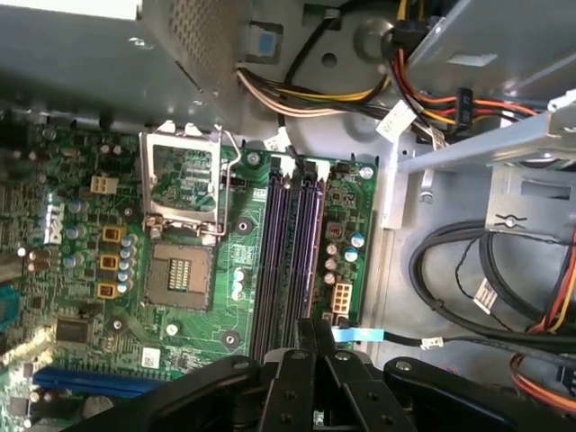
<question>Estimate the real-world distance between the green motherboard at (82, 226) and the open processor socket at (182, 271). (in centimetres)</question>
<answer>7</answer>
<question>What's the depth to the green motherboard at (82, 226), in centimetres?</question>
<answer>23</answer>
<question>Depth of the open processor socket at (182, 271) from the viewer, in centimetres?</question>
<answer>23</answer>
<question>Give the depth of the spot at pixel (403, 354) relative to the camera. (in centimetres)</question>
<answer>25</answer>
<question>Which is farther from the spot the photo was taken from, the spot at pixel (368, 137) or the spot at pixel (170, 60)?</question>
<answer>spot at pixel (368, 137)</answer>
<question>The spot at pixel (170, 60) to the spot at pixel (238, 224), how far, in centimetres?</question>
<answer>13</answer>
